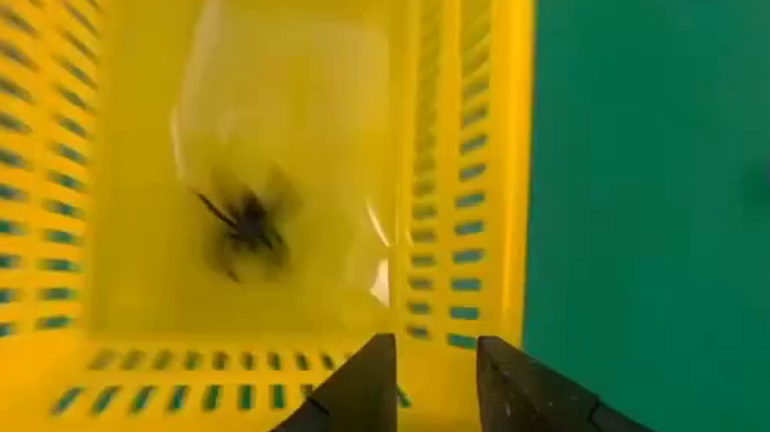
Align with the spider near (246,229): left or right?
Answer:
For the spider near (246,229), it's left.
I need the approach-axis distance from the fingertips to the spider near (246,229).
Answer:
Approx. 4.6 cm.
